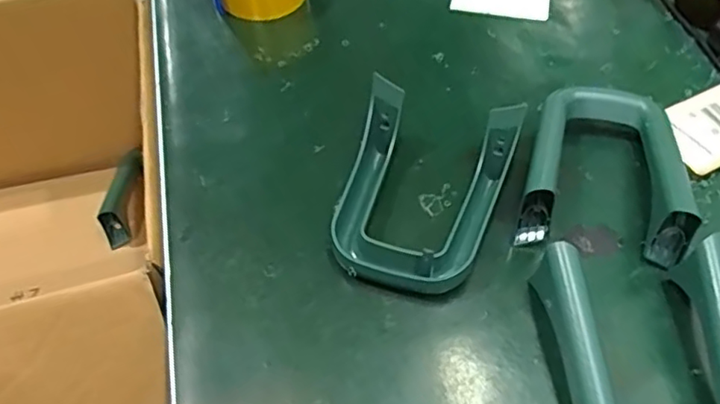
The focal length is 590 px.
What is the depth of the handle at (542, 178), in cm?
46.9
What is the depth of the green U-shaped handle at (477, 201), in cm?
45.4
